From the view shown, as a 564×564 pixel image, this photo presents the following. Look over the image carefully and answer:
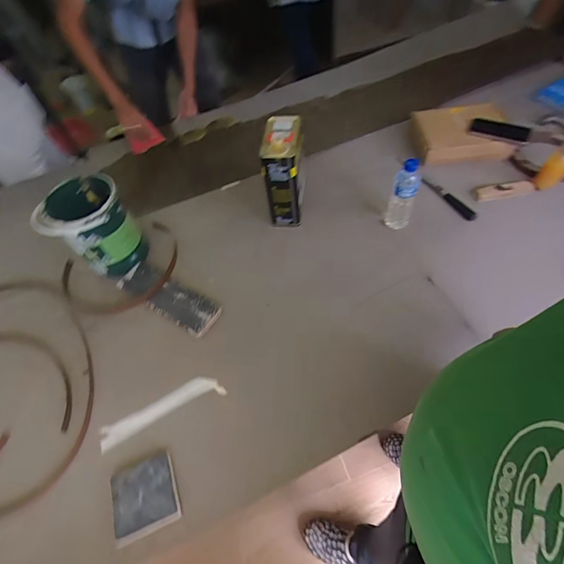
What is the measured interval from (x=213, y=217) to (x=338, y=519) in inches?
40.73

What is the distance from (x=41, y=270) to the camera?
0.995 m

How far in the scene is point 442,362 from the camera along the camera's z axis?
0.816 meters

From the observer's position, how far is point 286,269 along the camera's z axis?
1.026m

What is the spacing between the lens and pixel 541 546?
0.577ft

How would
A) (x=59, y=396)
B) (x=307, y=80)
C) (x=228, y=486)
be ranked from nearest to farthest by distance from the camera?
(x=228, y=486) < (x=59, y=396) < (x=307, y=80)

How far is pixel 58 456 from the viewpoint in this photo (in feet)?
2.295

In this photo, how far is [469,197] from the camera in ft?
3.194

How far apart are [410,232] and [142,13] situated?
127.1 cm

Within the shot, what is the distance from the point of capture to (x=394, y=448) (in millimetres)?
1148

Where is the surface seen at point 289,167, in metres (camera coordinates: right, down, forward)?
(0.017, -0.276, 0.821)

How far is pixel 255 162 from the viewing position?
115.4 centimetres

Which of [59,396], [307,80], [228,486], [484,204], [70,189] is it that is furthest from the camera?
[307,80]

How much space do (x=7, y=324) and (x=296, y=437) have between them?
0.824m

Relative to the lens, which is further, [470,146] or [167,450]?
[470,146]

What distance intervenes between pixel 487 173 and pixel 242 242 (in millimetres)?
755

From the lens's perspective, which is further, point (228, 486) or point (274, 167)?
point (274, 167)

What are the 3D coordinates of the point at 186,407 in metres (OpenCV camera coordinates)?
(-0.207, 0.271, 0.736)

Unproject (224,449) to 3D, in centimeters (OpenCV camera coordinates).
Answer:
(-11.8, 34.7, 70.4)

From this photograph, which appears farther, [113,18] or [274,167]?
[113,18]

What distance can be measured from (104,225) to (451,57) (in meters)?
1.370

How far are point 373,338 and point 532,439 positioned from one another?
511 mm

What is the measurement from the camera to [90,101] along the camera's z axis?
231.7 centimetres
